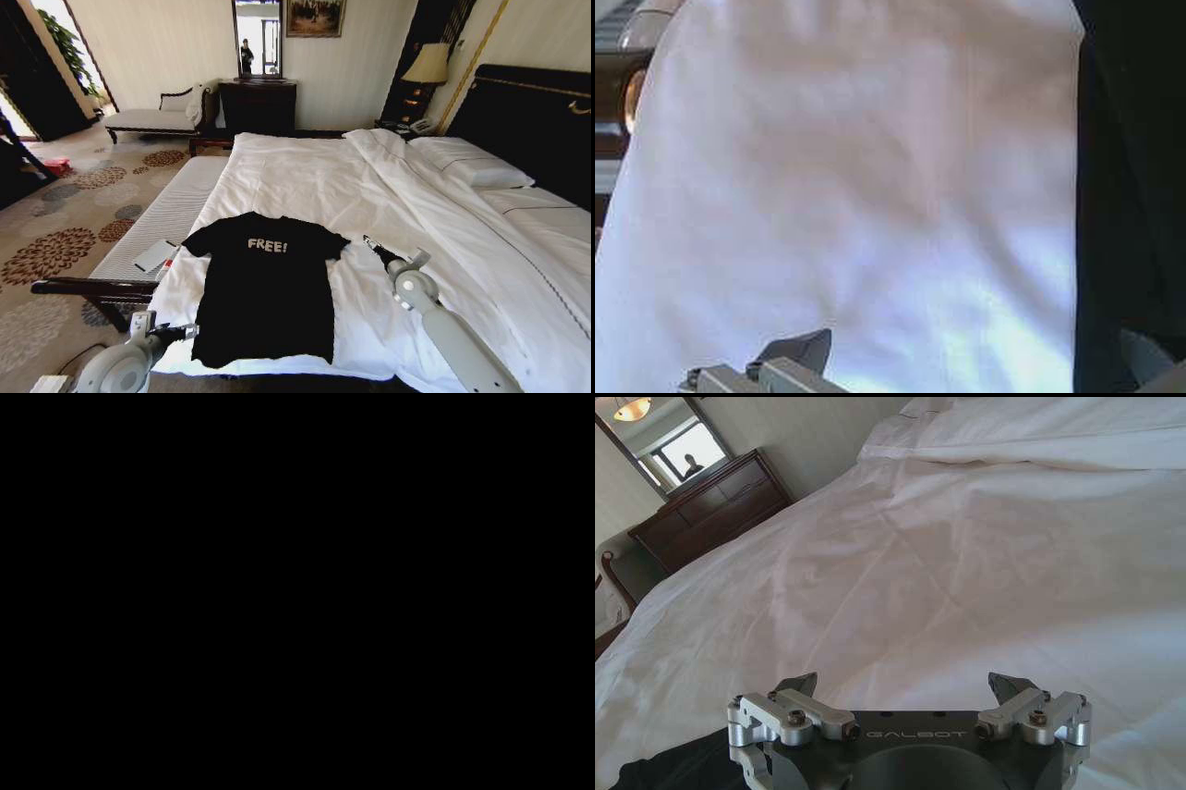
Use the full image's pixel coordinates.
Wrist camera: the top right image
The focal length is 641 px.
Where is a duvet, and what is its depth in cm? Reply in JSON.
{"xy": [857, 122], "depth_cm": 26.2}
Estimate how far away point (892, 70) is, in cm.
27.1
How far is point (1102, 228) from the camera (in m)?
0.233
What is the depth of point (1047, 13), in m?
0.279
